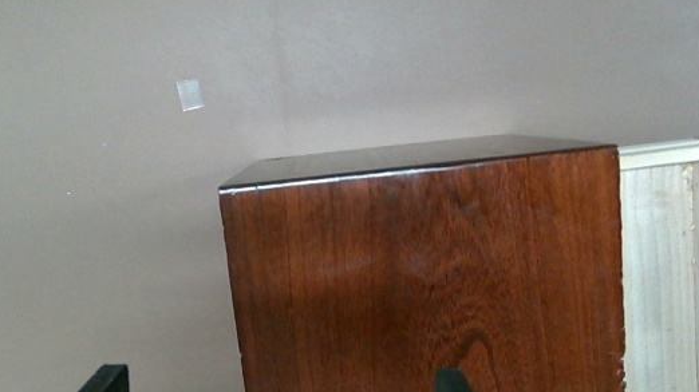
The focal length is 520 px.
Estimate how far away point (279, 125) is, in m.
0.531
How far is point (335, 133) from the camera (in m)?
0.532
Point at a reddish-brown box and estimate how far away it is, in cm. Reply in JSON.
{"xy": [419, 299], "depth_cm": 33.8}
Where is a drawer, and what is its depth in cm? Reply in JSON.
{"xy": [680, 312], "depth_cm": 43.4}
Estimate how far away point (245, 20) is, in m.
0.518
